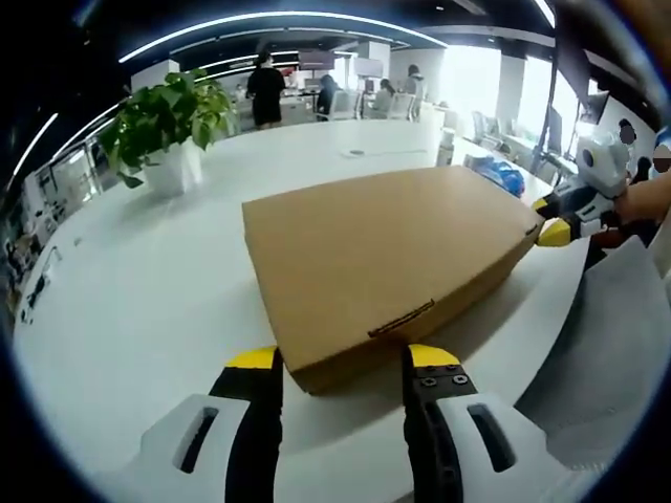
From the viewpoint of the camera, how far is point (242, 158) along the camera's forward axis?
0.57 metres

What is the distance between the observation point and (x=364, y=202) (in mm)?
172

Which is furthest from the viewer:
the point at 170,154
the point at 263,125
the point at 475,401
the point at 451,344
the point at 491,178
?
the point at 263,125

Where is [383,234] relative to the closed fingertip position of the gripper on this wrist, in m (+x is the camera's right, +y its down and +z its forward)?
(0.028, -0.061, 0.019)

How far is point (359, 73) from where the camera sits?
276.2 centimetres

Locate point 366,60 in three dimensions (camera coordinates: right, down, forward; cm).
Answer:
(37.2, -312.7, 264.6)

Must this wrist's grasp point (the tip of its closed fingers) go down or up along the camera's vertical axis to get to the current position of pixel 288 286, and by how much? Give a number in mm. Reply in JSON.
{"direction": "up", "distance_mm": 31}

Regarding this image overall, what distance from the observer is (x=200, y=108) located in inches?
14.19

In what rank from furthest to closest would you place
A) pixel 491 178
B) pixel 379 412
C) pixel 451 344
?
1. pixel 491 178
2. pixel 451 344
3. pixel 379 412

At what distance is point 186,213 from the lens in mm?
348

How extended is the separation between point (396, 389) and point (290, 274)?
0.13 meters

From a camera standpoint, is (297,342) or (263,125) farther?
(263,125)

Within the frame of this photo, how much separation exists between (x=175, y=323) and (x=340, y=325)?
0.21 meters

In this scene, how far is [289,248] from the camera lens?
132 millimetres

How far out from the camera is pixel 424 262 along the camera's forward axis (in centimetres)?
12.5

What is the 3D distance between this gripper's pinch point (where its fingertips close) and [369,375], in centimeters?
6.7

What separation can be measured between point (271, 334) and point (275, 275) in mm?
98

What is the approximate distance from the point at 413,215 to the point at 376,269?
6.5cm

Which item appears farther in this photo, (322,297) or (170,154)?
(170,154)

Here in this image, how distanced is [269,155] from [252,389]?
2.059 feet

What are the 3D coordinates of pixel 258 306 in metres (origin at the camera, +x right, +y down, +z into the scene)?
(-0.087, 0.058, 0.208)

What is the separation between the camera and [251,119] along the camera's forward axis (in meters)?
2.41

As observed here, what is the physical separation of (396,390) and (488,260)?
12.1 cm

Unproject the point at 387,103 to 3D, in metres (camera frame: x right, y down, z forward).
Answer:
(0.628, -2.114, 2.650)

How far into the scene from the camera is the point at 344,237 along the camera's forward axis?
141mm

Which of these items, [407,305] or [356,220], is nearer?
[407,305]

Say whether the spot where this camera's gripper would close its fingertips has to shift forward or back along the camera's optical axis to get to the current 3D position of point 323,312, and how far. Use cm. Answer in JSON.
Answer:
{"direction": "back", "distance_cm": 2.4}
